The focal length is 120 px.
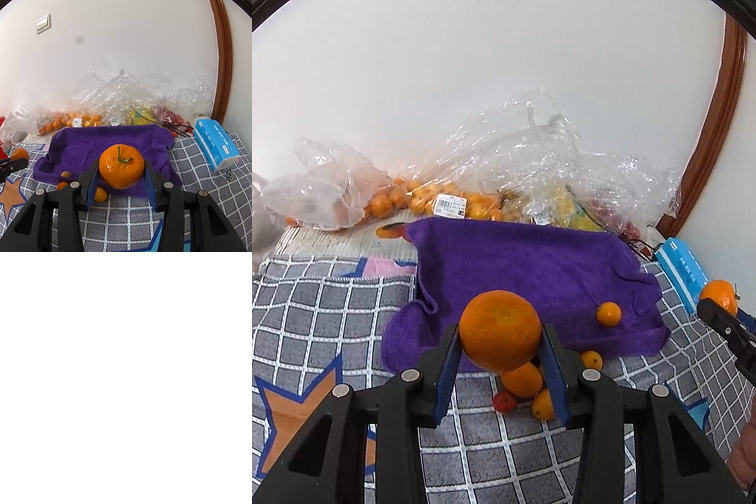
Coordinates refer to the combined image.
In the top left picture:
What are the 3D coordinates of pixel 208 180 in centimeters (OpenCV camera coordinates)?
(19.9, 12.5, 21.2)

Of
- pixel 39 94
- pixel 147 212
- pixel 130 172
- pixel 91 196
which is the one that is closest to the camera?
pixel 91 196

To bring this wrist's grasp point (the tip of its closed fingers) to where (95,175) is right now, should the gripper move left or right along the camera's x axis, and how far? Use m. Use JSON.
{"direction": "left", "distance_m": 0.021}

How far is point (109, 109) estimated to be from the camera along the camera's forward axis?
0.43 m

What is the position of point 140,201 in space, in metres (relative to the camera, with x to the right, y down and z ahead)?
(0.032, 0.154, 0.208)

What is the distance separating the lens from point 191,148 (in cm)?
30.4

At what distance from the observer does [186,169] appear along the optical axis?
0.26m

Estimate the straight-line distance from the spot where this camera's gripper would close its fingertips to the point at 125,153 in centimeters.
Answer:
3.2

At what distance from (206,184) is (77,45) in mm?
620

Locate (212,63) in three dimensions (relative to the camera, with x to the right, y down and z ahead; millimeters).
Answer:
(391, -286, 381)

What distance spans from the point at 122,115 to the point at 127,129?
0.06 meters

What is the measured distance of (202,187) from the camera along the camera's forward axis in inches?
7.80

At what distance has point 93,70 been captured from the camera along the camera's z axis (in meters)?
0.43

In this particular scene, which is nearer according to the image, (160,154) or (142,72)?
(160,154)

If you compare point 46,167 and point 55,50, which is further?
point 55,50

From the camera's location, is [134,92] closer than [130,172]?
No

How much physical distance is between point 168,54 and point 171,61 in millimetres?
33

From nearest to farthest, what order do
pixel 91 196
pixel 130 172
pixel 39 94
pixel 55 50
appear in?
1. pixel 91 196
2. pixel 130 172
3. pixel 55 50
4. pixel 39 94

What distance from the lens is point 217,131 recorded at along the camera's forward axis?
26.4 cm

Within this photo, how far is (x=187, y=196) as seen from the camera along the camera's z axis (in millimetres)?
64

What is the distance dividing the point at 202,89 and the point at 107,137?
45.9 centimetres

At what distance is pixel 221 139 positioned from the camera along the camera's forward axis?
0.24 meters

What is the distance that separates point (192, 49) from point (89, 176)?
549 millimetres

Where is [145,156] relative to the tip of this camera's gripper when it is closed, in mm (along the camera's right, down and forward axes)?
(55, 37, 184)

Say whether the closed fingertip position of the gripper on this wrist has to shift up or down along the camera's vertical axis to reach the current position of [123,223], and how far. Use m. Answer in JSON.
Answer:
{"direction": "down", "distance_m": 0.141}

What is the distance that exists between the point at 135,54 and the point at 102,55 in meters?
0.13

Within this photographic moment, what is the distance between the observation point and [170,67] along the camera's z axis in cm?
41.9
